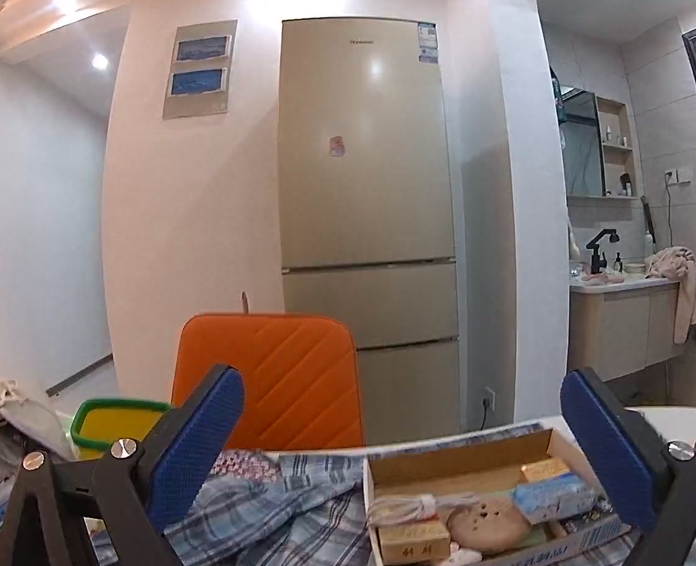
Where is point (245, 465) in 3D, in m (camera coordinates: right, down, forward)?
(-0.138, 0.234, 0.435)

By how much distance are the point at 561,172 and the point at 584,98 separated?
2.800 ft

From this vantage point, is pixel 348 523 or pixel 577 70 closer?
pixel 348 523

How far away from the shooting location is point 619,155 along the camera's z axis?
164.3cm

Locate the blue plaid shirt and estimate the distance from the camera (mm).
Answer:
(278, 544), 301 mm

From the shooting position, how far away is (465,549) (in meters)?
0.260

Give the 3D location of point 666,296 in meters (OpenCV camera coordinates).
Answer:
(1.438, 0.093, 1.277)

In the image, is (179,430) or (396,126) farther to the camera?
(396,126)

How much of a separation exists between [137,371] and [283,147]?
1.265 meters

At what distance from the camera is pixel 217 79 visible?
4.864 ft

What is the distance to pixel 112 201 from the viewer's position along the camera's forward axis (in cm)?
149.3

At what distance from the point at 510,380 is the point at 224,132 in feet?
5.098

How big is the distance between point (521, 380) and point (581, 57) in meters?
1.850

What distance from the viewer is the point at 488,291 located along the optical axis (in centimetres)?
144.7

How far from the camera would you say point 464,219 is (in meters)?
1.644

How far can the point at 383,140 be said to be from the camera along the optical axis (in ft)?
3.517

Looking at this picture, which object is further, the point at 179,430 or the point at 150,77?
the point at 150,77

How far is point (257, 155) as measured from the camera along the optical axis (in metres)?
1.532
